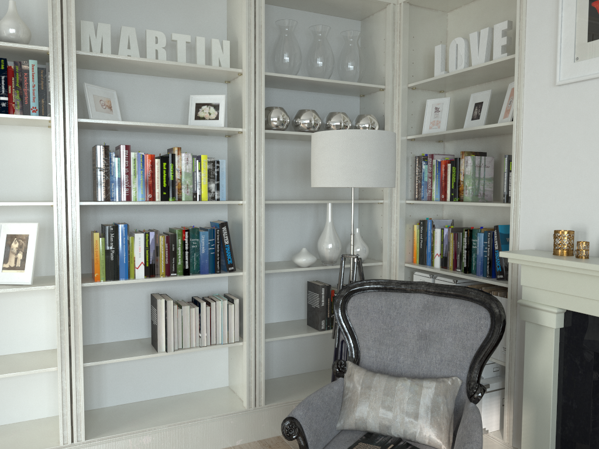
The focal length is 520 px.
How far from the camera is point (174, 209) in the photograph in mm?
3103

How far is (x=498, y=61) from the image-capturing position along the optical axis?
2.64 meters

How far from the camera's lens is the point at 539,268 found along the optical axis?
7.22 ft

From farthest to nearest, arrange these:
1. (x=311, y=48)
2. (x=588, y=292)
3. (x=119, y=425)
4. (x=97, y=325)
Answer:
(x=311, y=48)
(x=97, y=325)
(x=119, y=425)
(x=588, y=292)

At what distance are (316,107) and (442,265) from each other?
132 cm

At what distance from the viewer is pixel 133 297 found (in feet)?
9.93

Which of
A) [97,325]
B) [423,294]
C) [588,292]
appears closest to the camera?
[588,292]

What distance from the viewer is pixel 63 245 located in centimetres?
249

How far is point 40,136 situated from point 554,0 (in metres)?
2.60

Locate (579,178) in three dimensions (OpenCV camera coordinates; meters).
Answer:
(1.19, -0.20, 2.21)

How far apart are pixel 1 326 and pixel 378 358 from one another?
1964 millimetres

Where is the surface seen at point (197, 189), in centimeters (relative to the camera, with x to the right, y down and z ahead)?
(-56, -19, 287)

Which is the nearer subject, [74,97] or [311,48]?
[74,97]

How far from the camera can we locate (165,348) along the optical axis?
2816 millimetres

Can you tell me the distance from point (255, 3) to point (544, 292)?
6.83ft

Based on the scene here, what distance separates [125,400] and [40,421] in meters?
0.45

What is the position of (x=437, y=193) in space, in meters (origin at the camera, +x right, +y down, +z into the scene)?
(0.85, -0.19, 3.19)

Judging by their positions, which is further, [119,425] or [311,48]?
[311,48]

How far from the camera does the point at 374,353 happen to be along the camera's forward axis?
94.2 inches

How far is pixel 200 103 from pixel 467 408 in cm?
206

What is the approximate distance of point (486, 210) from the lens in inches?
125

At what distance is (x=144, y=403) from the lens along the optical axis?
305 cm

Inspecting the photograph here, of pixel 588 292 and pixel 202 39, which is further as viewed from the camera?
pixel 202 39
